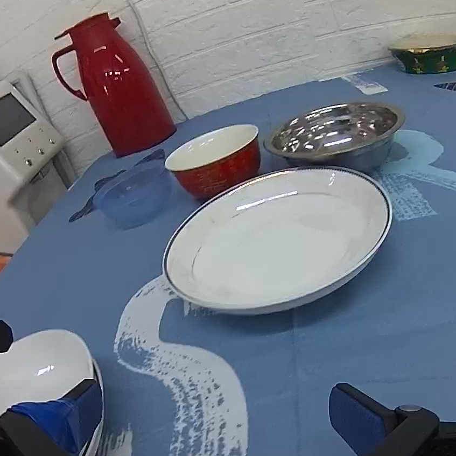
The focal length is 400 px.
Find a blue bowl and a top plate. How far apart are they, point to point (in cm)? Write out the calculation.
Blue bowl: at (134, 197), depth ≈ 42.5 cm
Top plate: at (284, 238), depth ≈ 32.0 cm
Offset across the image ≈ 15.7 cm
Depth offset = 42.5 - 32.0 = 10.5 cm
Straight-line distance = √(offset across the image² + depth offset²) = √(15.7² + 10.5²) = 18.9 cm
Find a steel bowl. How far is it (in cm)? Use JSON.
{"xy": [329, 134], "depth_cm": 40.1}
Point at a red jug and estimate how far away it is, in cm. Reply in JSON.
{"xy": [123, 95], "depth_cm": 68.4}
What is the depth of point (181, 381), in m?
0.250
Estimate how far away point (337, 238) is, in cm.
29.3
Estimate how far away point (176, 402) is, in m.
0.238
